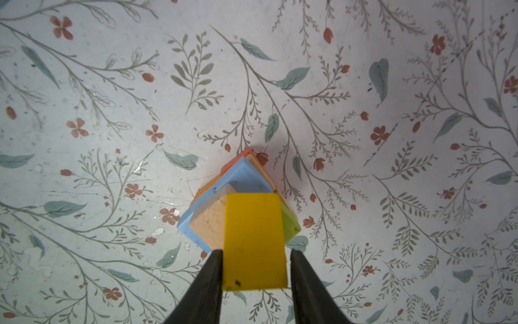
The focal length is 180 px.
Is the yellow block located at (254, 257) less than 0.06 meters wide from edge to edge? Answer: yes
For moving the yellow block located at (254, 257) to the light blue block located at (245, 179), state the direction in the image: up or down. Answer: up
